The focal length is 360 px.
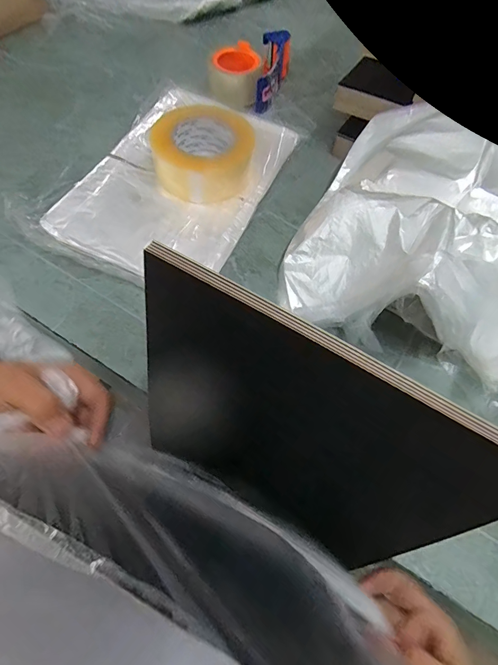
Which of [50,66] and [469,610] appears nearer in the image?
[469,610]

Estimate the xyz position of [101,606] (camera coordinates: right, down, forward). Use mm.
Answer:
(-91, 170, 226)

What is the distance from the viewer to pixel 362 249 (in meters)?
0.374

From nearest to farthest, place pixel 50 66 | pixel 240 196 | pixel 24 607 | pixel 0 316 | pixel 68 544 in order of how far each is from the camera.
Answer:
pixel 68 544 < pixel 24 607 < pixel 0 316 < pixel 240 196 < pixel 50 66

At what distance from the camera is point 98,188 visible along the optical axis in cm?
48.4

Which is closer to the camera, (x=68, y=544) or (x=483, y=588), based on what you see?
(x=68, y=544)

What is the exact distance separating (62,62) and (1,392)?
0.670m

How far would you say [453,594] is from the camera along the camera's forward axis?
0.309 meters

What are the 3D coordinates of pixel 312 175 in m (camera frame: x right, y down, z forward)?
(0.094, -0.230, 0.536)

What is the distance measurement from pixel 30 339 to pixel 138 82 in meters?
0.510

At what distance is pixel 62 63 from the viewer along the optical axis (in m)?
0.652

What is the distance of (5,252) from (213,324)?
289mm

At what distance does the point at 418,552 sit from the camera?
32.2cm

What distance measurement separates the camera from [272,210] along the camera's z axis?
50.8 centimetres

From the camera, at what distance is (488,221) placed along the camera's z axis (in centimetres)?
32.8

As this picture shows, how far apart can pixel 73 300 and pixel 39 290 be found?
42mm

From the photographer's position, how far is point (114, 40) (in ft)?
2.157

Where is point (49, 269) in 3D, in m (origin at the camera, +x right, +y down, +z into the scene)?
(-0.240, -0.076, 0.438)

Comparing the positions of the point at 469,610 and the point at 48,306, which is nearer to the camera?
the point at 469,610

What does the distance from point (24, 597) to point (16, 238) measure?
0.413 meters

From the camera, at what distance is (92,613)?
218mm

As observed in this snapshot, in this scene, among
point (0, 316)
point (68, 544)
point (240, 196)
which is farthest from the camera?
point (240, 196)

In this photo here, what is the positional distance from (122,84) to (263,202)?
372 millimetres
